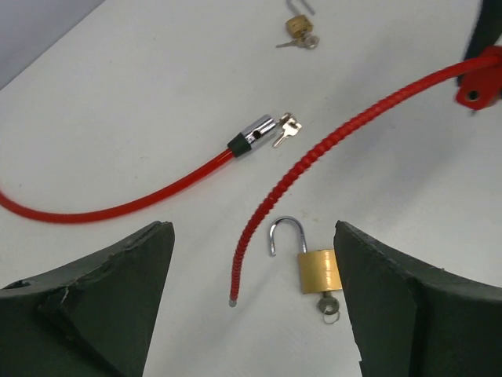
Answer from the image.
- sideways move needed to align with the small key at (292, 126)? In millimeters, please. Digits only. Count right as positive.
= 46
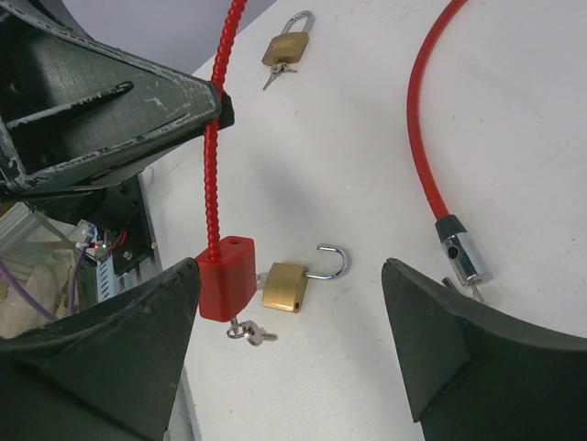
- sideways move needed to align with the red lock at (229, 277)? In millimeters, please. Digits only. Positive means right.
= -27
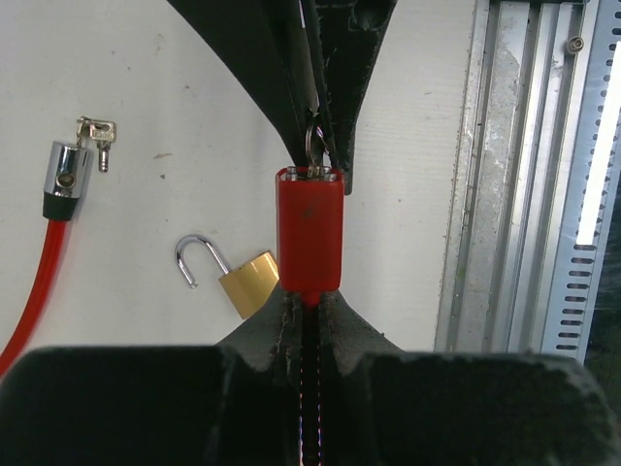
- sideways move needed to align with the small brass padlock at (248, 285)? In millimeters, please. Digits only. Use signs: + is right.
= -51
